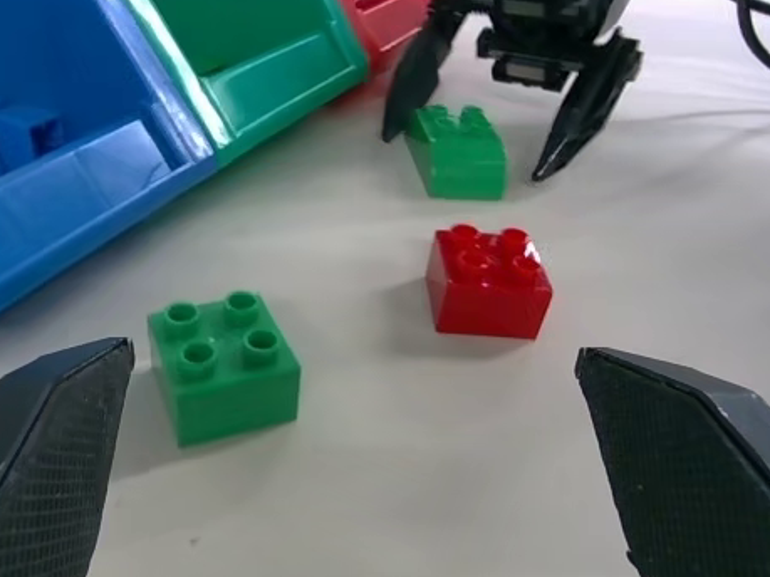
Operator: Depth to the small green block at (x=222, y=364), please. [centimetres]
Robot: 15.8 centimetres
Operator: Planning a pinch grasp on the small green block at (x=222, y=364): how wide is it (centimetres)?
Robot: 3.2 centimetres
